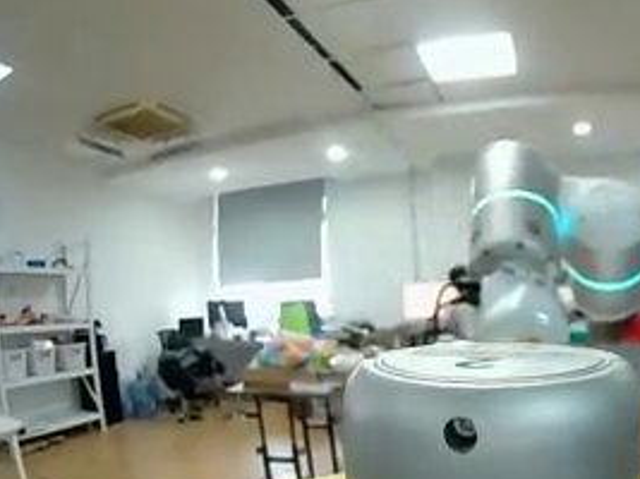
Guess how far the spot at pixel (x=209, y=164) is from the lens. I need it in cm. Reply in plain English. The spot at pixel (x=209, y=164) is at a depth of 503.6 cm.
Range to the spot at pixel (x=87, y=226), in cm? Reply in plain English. The distance from the camera to the spot at pixel (x=87, y=226) is 491.3 cm.
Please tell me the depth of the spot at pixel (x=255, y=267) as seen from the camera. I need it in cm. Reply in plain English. Measured from the camera, the spot at pixel (x=255, y=267) is 553.5 cm away.
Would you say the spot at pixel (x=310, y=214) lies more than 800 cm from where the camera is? No.
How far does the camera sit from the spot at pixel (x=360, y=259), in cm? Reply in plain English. Relative to the camera, the spot at pixel (x=360, y=259) sits at a depth of 522.9 cm.
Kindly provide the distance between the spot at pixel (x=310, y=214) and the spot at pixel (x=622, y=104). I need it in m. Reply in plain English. Going straight from the spot at pixel (x=310, y=214) to the spot at pixel (x=622, y=104) covers 3.272 m.
